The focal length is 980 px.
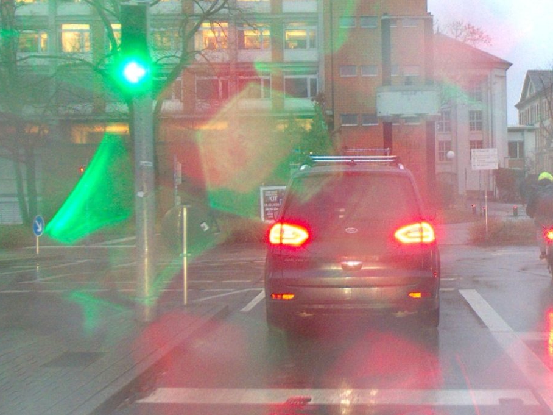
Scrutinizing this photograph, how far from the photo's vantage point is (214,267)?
10691 millimetres

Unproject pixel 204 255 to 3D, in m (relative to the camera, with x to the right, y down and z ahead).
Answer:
(-0.71, 0.46, 10.09)

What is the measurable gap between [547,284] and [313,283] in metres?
2.65

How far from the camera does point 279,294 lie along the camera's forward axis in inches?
378

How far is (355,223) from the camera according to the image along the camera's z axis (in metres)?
9.59

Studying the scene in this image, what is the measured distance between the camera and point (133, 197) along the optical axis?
63.9 m

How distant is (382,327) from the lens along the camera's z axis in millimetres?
9474

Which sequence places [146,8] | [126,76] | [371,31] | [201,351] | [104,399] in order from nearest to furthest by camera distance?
[104,399] → [201,351] → [146,8] → [126,76] → [371,31]

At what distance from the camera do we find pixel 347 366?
372 inches

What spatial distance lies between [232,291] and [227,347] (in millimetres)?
537

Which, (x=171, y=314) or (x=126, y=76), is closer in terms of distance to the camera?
(x=171, y=314)

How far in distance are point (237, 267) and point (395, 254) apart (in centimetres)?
153

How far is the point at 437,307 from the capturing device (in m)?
9.46

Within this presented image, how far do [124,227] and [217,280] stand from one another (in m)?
44.1

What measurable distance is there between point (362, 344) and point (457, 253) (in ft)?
4.09

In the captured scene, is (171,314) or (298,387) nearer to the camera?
(298,387)

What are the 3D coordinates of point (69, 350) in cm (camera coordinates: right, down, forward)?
(-173, 114, 863)

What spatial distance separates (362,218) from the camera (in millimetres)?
9481

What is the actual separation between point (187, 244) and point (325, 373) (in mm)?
2750

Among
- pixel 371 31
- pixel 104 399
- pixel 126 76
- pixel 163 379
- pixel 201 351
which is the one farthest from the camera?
pixel 371 31

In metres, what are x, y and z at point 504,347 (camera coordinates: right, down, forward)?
(2.16, 1.28, 9.23)

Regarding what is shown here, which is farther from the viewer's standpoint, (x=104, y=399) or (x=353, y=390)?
(x=353, y=390)

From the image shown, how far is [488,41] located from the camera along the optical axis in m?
13.3
